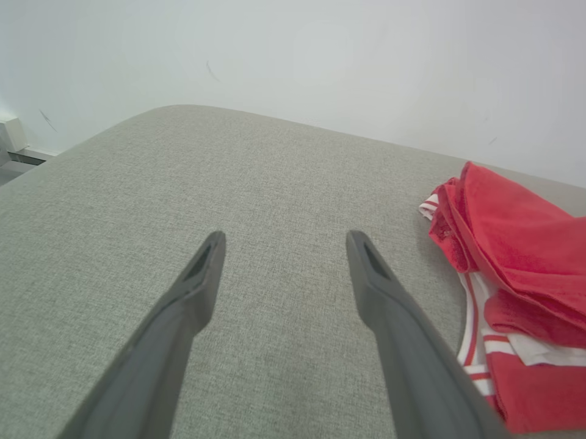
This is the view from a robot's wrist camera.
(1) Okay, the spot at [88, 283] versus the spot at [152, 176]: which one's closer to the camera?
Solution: the spot at [88, 283]
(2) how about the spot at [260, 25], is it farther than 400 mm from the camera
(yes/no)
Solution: yes
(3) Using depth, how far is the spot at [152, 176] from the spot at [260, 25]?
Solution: 426 mm
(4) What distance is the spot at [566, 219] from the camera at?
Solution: 229 mm
